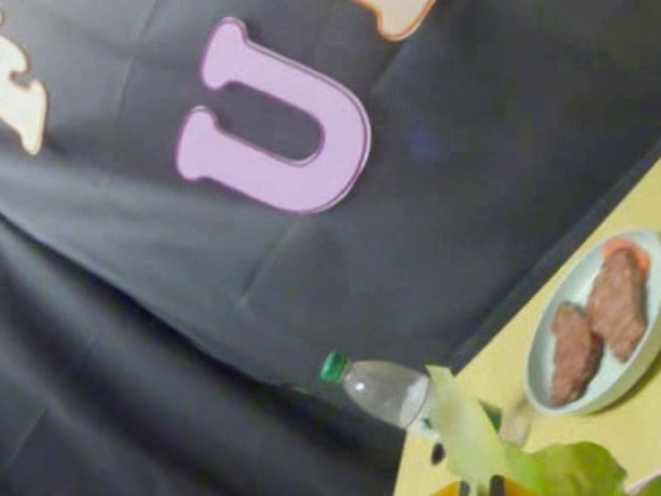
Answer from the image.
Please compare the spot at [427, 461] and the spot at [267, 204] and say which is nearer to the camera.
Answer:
the spot at [427, 461]
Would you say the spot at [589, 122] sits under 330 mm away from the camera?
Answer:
no
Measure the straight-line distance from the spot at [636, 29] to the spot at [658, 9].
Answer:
around 44 mm
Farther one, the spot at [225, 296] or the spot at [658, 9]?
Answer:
the spot at [225, 296]
